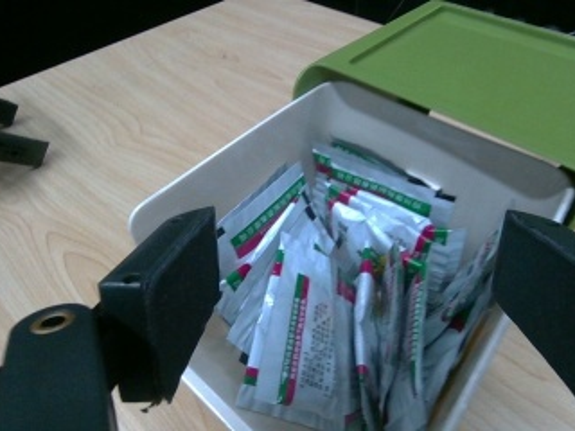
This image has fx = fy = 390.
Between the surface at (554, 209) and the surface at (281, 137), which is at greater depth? The surface at (281, 137)
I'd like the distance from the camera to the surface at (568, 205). 6 in
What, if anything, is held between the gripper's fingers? Nothing visible
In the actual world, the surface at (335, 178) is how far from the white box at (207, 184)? 3 in
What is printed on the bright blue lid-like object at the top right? The lid-like object at the top right is green, not blue, and no printing is visible on it.
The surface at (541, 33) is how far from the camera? 9 in
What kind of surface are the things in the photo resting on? They are on a light wood-grain tabletop.
